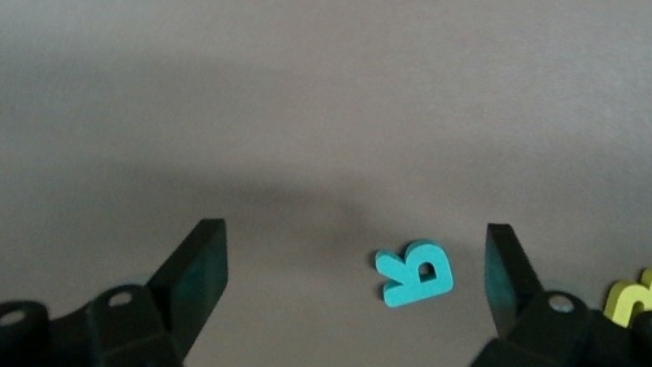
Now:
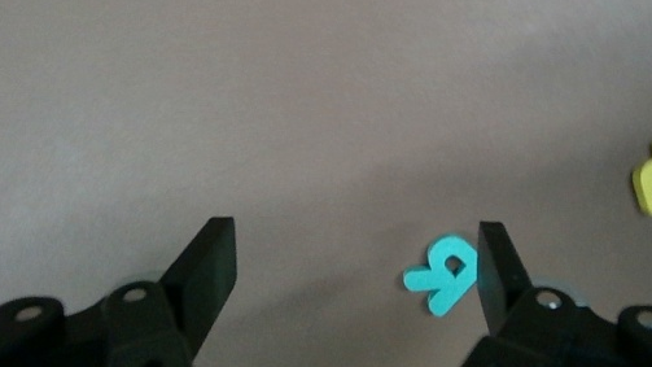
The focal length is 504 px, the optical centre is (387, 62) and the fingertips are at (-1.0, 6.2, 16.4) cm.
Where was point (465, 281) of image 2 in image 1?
[429, 290]
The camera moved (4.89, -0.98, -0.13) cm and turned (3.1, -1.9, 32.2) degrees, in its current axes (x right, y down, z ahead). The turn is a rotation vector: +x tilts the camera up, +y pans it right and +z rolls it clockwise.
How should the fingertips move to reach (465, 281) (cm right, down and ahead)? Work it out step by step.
Match in image 1: (429, 290)
Lens distortion: small
With the camera's turn undone = (429, 290) rotated by (-3.1, 1.9, -32.2) degrees = (573, 260)
Shift in x = 573 - 465 = 108 px
Pixels from centre = 573 - 387 = 186 px
Depth = (focal length * move right - pixels from centre * move ahead) / shift = (504 * 4.89 - 186 * (-0.13)) / 108 = (2464.56 - (-24.18)) / 108 = 2488.74 / 108 = 23.0 cm
Right of the camera = (x - centre x) * depth / focal length = (465 - 387) * 23.0 / 504 = 3.6 cm
Down from the camera = (y - centre y) * depth / focal length = (281 - 62) * 23.0 / 504 = 10.0 cm
Offset = (right, down, depth) - fingertips = (3.6, 10.0, 23.0) - (-1.0, 6.2, 16.4) = (4.6, 3.8, 6.6) cm
Between the fingers? no
